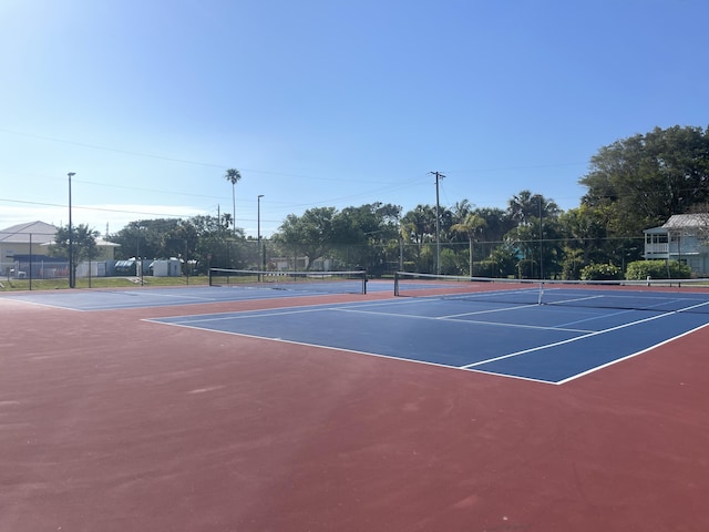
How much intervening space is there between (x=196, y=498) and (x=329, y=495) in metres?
1.00

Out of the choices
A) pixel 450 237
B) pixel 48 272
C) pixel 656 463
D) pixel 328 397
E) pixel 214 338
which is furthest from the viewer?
pixel 450 237

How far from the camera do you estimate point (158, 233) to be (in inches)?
2874

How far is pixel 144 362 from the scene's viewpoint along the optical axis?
9.16m

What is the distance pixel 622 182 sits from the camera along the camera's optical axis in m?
53.2

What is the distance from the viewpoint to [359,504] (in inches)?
153

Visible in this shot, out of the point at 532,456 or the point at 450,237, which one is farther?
the point at 450,237

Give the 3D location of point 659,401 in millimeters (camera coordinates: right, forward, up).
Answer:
(3804, 6582, -1691)

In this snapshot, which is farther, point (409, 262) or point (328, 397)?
point (409, 262)

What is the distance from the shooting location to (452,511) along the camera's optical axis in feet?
12.4

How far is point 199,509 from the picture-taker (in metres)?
3.79

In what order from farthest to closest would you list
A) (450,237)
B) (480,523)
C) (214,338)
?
(450,237)
(214,338)
(480,523)

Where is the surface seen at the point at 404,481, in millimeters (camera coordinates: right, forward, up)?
(407, 4262, -1739)

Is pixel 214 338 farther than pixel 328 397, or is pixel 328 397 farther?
pixel 214 338

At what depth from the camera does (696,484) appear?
4199 mm

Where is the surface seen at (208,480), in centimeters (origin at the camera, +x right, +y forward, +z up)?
(-118, 428, -174)

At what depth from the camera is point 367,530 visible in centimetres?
352

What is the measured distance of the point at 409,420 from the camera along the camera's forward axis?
588 centimetres

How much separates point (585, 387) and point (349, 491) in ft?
14.9

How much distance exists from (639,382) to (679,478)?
352 cm

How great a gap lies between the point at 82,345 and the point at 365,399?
287 inches

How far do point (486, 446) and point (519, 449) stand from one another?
295 mm

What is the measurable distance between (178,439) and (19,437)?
1630 millimetres
